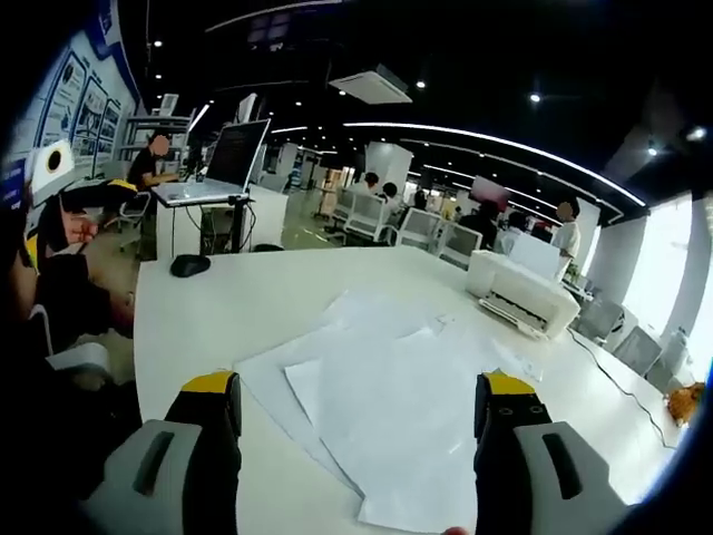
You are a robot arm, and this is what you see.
In the depth comparison of the table located at (211,307) and the surface at (179,376), the closer one is the surface at (179,376).
In the real scene, the table located at (211,307) and the surface at (179,376) are separated by 6.3 inches, point to point.
The distance from the camera to the papers located at (391,391) is 11.2 inches.
The surface at (431,409) appears at a camera distance of 10.3 inches.
From the look of it, the surface at (331,271) is 24.6 inches from the camera.
From where the picture was taken, the surface at (400,235) is about 106.9 inches away.
Measured from the camera, the surface at (320,240) is 146.4 inches away.
